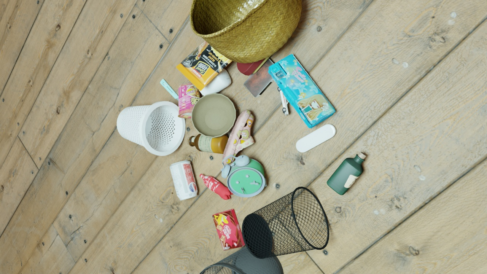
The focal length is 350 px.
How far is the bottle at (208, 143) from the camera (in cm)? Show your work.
Edge pixels: (188, 142), (226, 143)
Physical size ~ 13.6 cm
Apparent size = sqrt((226 - 188)**2 + (143 - 142)**2) = 38 px
Depth = focal length * physical size / apparent size = 350 * 13.6 / 38 = 125.3 cm
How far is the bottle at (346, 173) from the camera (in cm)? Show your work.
Edge pixels: (364, 153), (333, 190)
Physical size ~ 13.8 cm
Apparent size = sqrt((364 - 333)**2 + (190 - 153)**2) = 48 px
Depth = focal length * physical size / apparent size = 350 * 13.8 / 48 = 100.6 cm
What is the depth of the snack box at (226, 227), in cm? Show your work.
Edge pixels: (223, 211), (234, 248)
Physical size ~ 13.6 cm
Apparent size = sqrt((234 - 223)**2 + (248 - 211)**2) = 39 px
Depth = focal length * physical size / apparent size = 350 * 13.6 / 39 = 122.1 cm
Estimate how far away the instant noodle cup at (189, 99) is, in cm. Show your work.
Edge pixels: (189, 83), (189, 118)
Physical size ~ 12.4 cm
Apparent size = 118 - 83 = 35 px
Depth = focal length * physical size / apparent size = 350 * 12.4 / 35 = 124.0 cm
